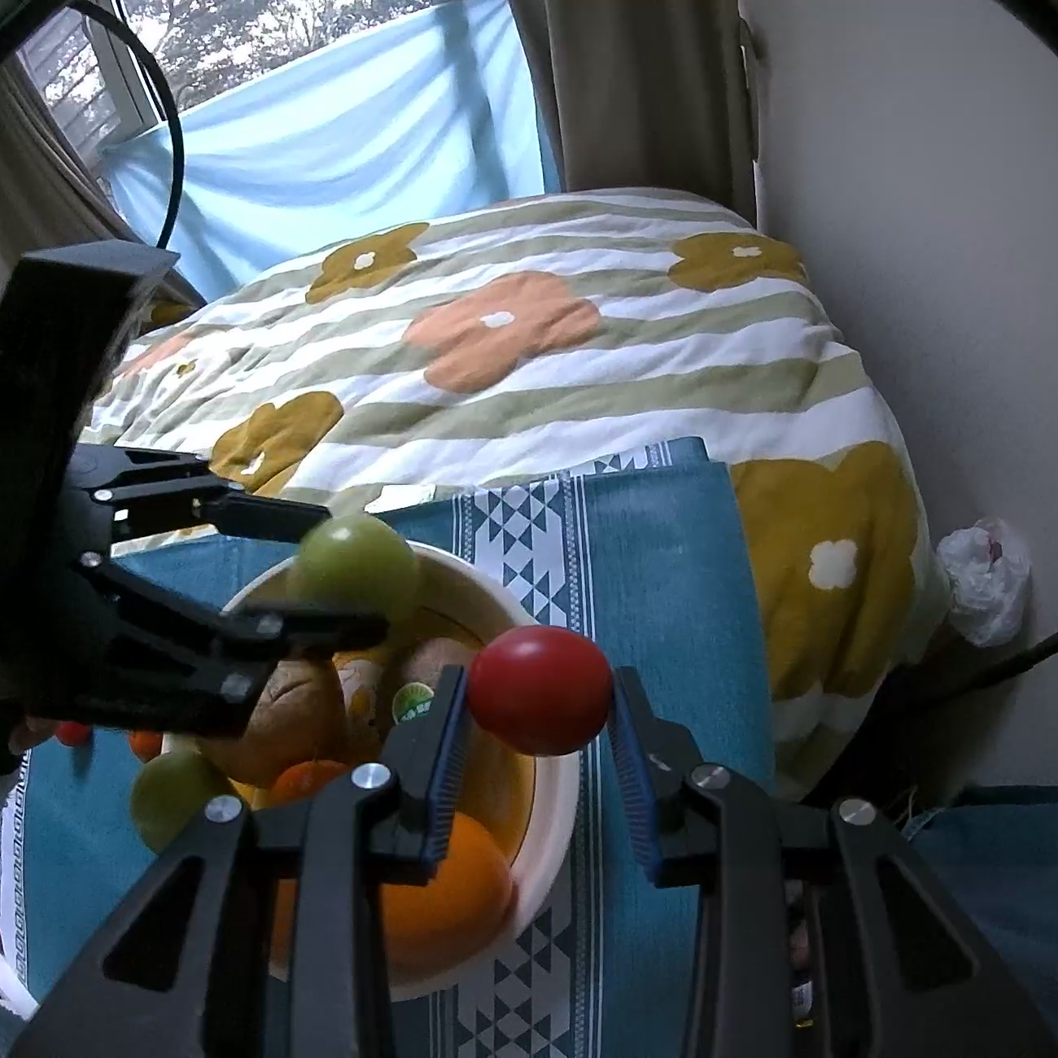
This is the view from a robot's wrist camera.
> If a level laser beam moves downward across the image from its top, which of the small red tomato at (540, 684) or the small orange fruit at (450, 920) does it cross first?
the small red tomato
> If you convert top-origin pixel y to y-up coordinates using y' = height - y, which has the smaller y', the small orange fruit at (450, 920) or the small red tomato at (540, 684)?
the small orange fruit
